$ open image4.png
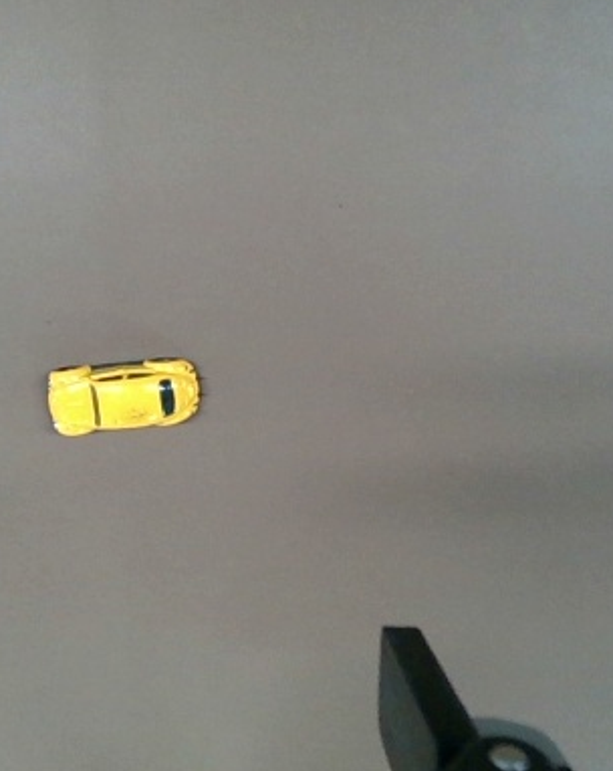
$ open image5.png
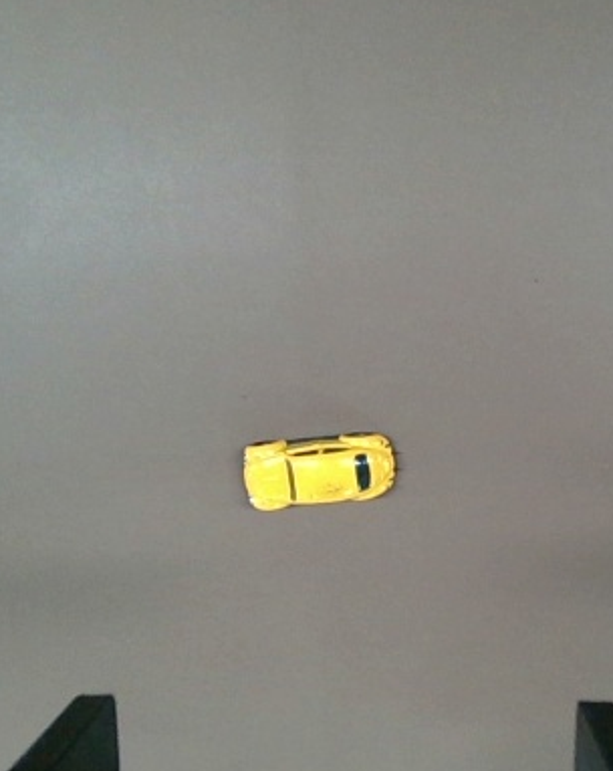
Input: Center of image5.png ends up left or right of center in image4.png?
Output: left
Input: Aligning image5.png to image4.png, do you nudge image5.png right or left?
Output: left
